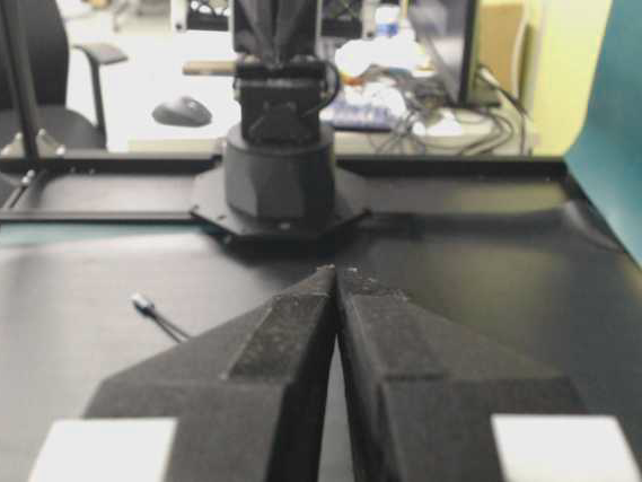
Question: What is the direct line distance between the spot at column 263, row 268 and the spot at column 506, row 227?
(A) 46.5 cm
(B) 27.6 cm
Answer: B

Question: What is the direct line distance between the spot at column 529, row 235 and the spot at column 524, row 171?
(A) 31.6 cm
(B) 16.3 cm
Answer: B

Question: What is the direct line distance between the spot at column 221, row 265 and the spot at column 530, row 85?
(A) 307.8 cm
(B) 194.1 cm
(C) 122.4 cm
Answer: B

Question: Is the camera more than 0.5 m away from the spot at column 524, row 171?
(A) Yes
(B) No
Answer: A

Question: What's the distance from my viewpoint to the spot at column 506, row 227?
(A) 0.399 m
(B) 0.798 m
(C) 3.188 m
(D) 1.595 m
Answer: B

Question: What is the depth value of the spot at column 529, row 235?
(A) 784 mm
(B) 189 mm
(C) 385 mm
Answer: A

